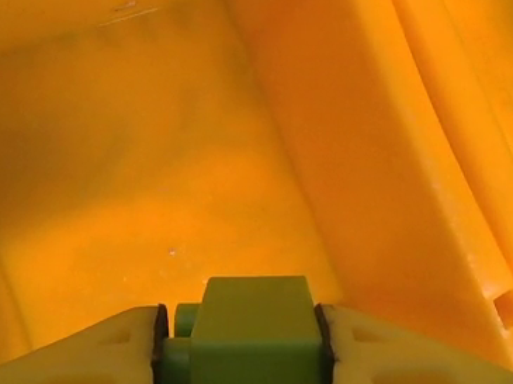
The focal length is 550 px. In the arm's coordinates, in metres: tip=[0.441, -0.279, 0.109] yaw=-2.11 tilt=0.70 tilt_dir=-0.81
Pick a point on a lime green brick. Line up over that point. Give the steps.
Lime green brick: pixel (253, 360)
Spot straight below the gripper: (240, 336)
Gap right in the picture ≈ -0.002 m
Gap up in the picture ≈ 0.000 m
Picture right, in the arm's axes = (cos(yaw), sin(yaw)) = (cos(-2.11), sin(-2.11)) = (-0.513, -0.858)
Picture up, in the arm's axes = (-sin(yaw), cos(yaw)) = (0.858, -0.513)
Move = gap right * picture right + gap up * picture up = -0.002 * (-0.513, -0.858) + 0.000 * (0.858, -0.513) = (0.001, 0.002) m
New position = tip + move = (0.441, -0.279) + (0.001, 0.002) = (0.442, -0.277) m
Distance to move = sqrt(0.001^2 + 0.002^2) = 0.002 m
Lined up to begin with (within 0.02 m)? 0.002 < 0.02, so yes
